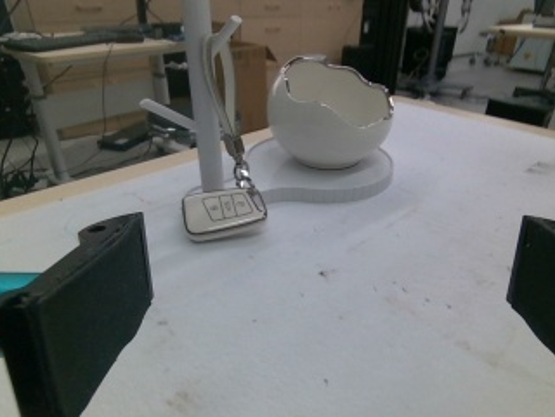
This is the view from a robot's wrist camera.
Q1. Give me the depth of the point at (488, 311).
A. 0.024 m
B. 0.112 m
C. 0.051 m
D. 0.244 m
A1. D.

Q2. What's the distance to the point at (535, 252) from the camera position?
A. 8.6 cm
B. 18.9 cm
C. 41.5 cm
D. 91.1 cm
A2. A.

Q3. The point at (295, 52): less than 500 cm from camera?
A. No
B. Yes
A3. B.

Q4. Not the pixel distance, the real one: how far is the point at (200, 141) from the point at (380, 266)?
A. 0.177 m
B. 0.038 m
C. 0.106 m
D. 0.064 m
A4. A.

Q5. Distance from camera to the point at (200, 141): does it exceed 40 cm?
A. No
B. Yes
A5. A.

